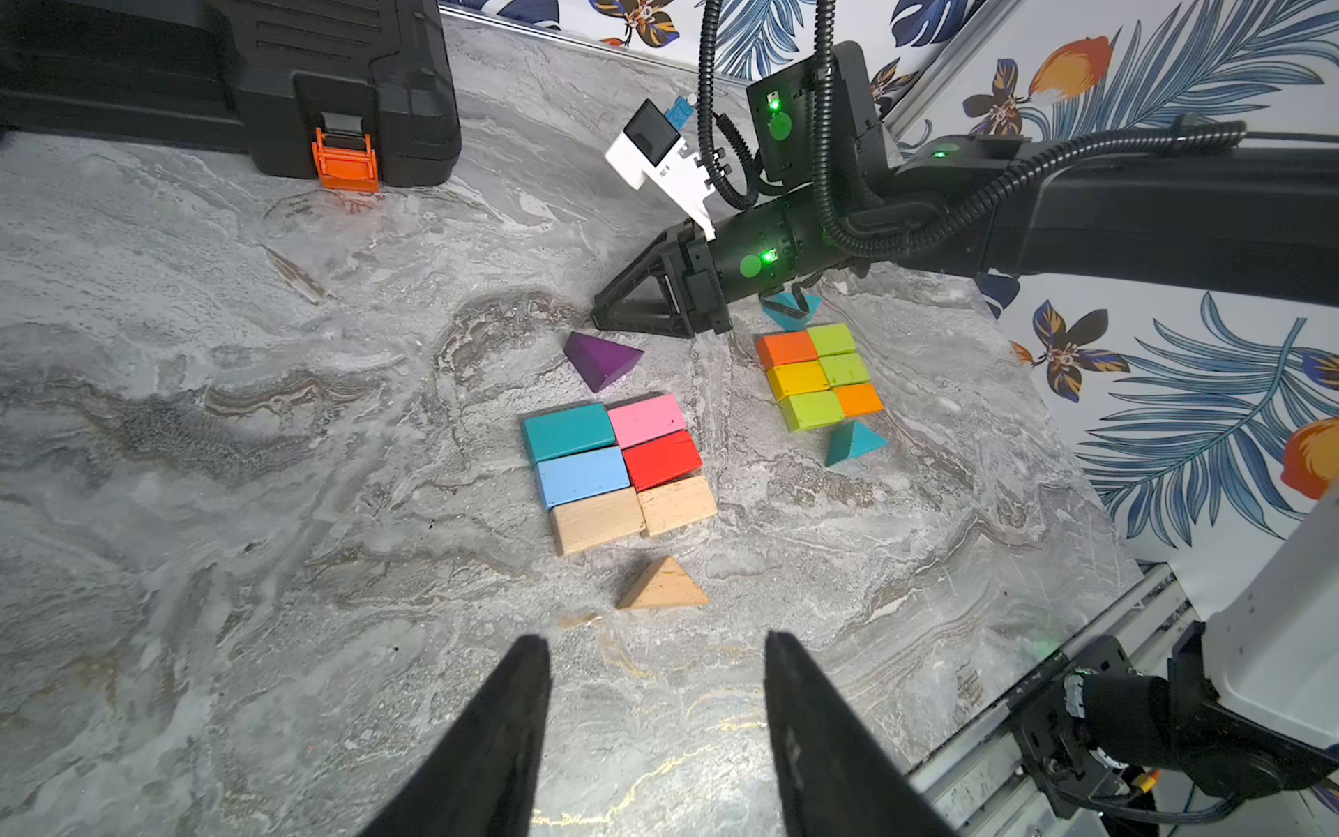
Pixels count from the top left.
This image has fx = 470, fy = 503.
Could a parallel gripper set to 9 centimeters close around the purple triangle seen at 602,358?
yes
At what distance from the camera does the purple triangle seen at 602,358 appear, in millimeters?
363 millimeters
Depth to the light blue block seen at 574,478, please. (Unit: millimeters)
315 millimeters
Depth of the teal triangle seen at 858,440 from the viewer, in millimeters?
421 millimeters
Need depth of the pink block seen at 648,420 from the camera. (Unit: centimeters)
35.6 centimeters
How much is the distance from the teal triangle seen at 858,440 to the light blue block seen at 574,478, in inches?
10.2 inches
